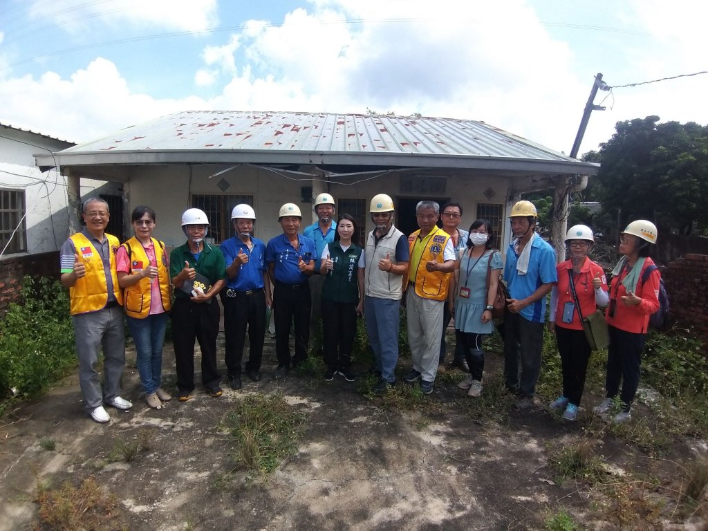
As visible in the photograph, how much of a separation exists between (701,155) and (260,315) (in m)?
16.8

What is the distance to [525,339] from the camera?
357 cm

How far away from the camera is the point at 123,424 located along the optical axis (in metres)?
3.41

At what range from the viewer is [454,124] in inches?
353

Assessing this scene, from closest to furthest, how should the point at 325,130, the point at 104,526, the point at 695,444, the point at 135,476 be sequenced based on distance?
the point at 104,526
the point at 135,476
the point at 695,444
the point at 325,130

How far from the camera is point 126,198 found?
7.11 meters

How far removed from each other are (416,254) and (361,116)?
6340 mm

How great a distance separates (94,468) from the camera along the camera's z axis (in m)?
2.85

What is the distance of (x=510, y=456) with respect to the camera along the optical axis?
3.04 meters

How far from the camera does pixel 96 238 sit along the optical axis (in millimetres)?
3361

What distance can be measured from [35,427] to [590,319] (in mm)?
4654

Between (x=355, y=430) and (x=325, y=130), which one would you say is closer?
(x=355, y=430)

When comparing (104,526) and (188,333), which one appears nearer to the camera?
(104,526)

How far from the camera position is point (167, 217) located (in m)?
7.05

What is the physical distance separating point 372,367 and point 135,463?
234 centimetres

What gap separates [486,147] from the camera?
20.6 ft

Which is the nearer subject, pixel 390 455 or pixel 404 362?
pixel 390 455

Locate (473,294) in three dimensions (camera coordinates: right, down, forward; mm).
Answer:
(1104, 266, 3777)

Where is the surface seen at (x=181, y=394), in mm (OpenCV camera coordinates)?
(-1608, 1202, 3803)

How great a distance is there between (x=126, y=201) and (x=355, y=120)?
4.66 meters

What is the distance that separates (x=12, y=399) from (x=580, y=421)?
199 inches

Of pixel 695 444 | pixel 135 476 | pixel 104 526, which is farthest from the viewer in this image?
pixel 695 444

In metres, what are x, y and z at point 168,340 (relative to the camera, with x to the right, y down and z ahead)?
(-2.51, 1.02, 5.52)
